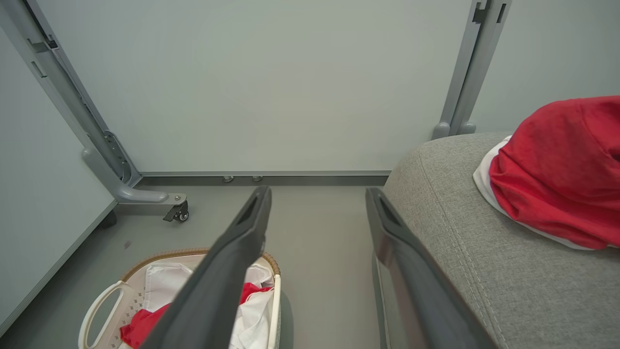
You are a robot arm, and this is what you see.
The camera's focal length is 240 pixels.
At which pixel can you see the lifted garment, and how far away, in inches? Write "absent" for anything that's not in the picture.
absent
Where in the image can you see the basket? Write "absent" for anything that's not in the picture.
(97, 303)
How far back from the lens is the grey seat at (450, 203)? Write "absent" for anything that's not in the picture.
10.5 inches
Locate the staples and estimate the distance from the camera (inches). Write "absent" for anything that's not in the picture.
absent
